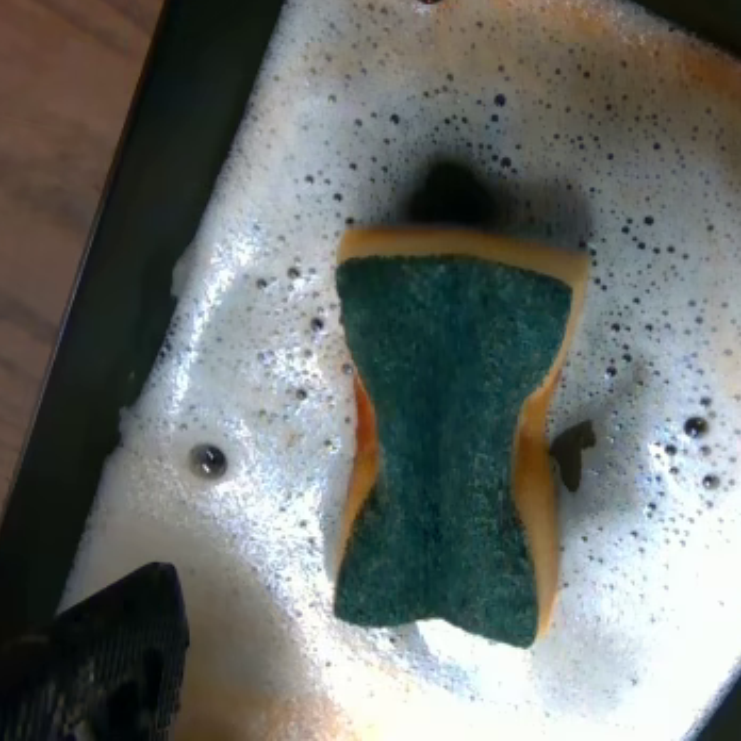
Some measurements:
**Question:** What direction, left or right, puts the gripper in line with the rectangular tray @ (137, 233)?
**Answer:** The rectangular tray @ (137, 233)? left.

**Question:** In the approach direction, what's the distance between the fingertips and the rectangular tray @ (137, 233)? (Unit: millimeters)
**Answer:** Looks like 80mm.

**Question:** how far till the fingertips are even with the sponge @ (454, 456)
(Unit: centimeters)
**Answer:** Something like 5.0cm.

